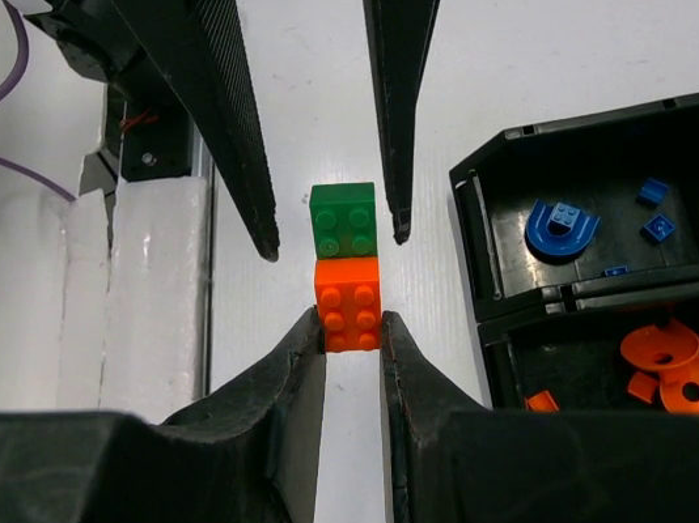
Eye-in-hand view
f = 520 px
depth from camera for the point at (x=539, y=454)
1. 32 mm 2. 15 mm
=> 1
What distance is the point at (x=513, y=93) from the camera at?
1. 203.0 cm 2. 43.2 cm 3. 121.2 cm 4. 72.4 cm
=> 2
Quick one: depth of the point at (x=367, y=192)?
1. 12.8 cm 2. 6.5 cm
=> 1
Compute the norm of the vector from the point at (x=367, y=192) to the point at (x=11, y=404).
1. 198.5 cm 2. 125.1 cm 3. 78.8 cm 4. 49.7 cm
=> 4
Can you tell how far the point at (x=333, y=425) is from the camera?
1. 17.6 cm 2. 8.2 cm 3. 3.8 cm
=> 2
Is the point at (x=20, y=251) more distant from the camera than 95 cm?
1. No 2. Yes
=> 1
